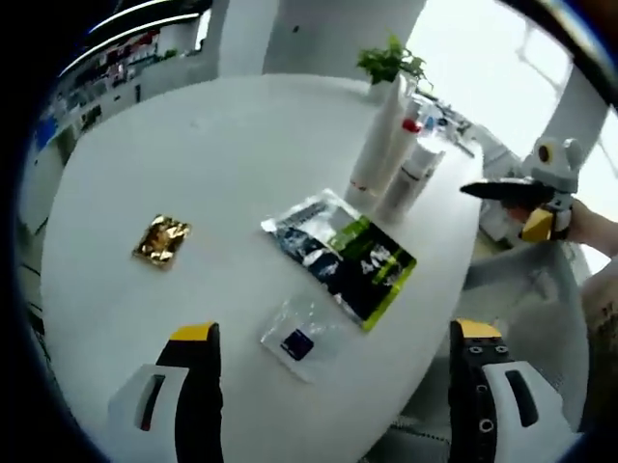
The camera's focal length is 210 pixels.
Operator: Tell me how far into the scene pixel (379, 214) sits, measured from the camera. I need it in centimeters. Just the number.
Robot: 27.8
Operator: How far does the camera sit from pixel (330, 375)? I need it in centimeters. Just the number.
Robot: 14.6
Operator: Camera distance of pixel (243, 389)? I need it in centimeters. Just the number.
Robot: 12.0
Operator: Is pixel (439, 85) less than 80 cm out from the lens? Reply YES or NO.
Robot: NO
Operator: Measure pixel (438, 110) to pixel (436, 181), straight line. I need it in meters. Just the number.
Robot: 0.609
